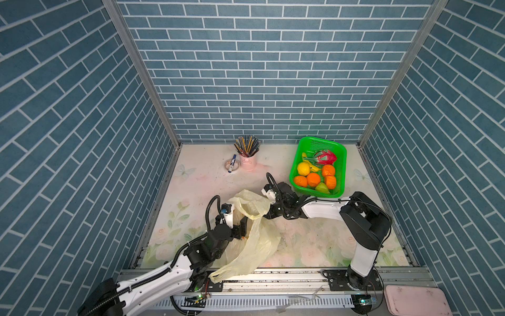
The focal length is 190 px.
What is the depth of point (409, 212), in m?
0.87
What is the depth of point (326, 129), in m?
1.19
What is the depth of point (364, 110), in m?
1.09
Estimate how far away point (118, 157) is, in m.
0.77
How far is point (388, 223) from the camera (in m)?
0.51
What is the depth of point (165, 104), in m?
1.05
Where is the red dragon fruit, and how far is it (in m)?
(323, 157), 1.068 m
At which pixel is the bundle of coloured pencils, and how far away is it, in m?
(247, 146), 1.056 m
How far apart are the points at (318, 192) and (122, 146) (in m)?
0.88
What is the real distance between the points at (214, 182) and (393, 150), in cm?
94.4
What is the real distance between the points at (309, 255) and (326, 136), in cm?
72.6
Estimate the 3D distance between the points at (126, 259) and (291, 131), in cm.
102.8
